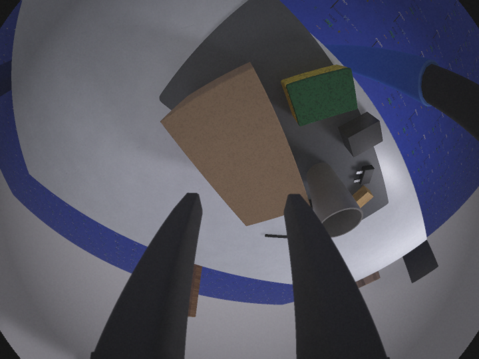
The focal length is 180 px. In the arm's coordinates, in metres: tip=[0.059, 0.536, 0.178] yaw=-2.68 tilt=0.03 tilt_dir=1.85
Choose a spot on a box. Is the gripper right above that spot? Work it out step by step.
Box: at (238, 145)
Spot straight below the gripper: (244, 137)
Error right in the image ≈ -0.006 m
Error up in the image ≈ -0.008 m
Image right, in the arm's axes = (cos(yaw), sin(yaw)) = (cos(-2.68), sin(-2.68)) = (-0.895, -0.445)
Image up, in the arm's axes = (-sin(yaw), cos(yaw)) = (0.445, -0.895)
Move = error right * image right + error up * image up = -0.006 * (-0.895, -0.445) + (-0.008) * (0.445, -0.895) = (0.002, 0.010) m
Target = tip + move = (0.059, 0.536) + (0.002, 0.010) = (0.061, 0.546) m
Distance to move = sqrt(0.002^2 + 0.010^2) = 0.010 m
Lined up (within 0.02 m)? 0.010 < 0.02, so yes
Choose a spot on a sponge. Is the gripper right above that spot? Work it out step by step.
Sponge: at (320, 94)
Spot straight below the gripper: (244, 137)
Error right in the image ≈ 0.090 m
Error up in the image ≈ 0.035 m
Image right, in the arm's axes = (cos(yaw), sin(yaw)) = (cos(-2.68), sin(-2.68)) = (-0.895, -0.445)
Image up, in the arm's axes = (-sin(yaw), cos(yaw)) = (0.445, -0.895)
Move = error right * image right + error up * image up = 0.090 * (-0.895, -0.445) + 0.035 * (0.445, -0.895) = (-0.065, -0.071) m
Target = tip + move = (0.059, 0.536) + (-0.065, -0.071) = (-0.006, 0.465) m
Distance to move = sqrt((-0.065)^2 + (-0.071)^2) = 0.096 m
Lined up (within 0.02 m)? 0.096 >= 0.02, so no
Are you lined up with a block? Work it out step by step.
Block: at (361, 133)
Spot straight below the gripper: (244, 137)
Error right in the image ≈ 0.170 m
Error up in the image ≈ -0.012 m, after correcting for the viewing angle (in raw pixels, the point is above the landing spot)
Image right, in the arm's axes = (cos(yaw), sin(yaw)) = (cos(-2.68), sin(-2.68)) = (-0.895, -0.445)
Image up, in the arm's axes = (-sin(yaw), cos(yaw)) = (0.445, -0.895)
Move = error right * image right + error up * image up = 0.170 * (-0.895, -0.445) + (-0.012) * (0.445, -0.895) = (-0.157, -0.065) m
Target = tip + move = (0.059, 0.536) + (-0.157, -0.065) = (-0.098, 0.471) m
Distance to move = sqrt((-0.157)^2 + (-0.065)^2) = 0.170 m
Lined up (within 0.02 m)? 0.170 >= 0.02, so no
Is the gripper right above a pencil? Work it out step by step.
Pencil: at (275, 236)
Spot straight below the gripper: (244, 137)
Error right in the image ≈ 0.085 m
Error up in the image ≈ -0.325 m
Image right, in the arm's axes = (cos(yaw), sin(yaw)) = (cos(-2.68), sin(-2.68)) = (-0.895, -0.445)
Image up, in the arm's axes = (-sin(yaw), cos(yaw)) = (0.445, -0.895)
Move = error right * image right + error up * image up = 0.085 * (-0.895, -0.445) + (-0.325) * (0.445, -0.895) = (-0.221, 0.253) m
Target = tip + move = (0.059, 0.536) + (-0.221, 0.253) = (-0.162, 0.789) m
Distance to move = sqrt((-0.221)^2 + 0.253^2) = 0.336 m
Lined up (within 0.02 m)? 0.336 >= 0.02, so no
